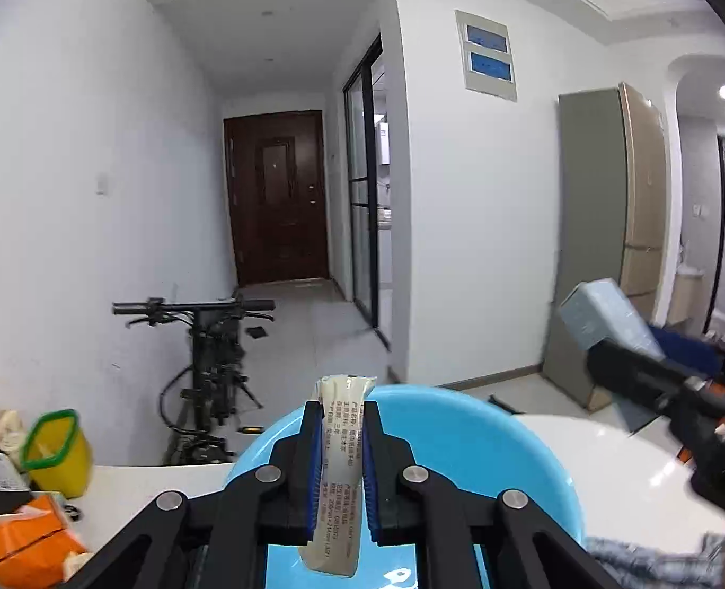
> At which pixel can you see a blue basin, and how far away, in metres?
x=447, y=446, 0.32 meters
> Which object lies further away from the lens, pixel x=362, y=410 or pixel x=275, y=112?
pixel x=275, y=112
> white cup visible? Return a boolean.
false
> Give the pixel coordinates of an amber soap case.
I can't see the amber soap case here.
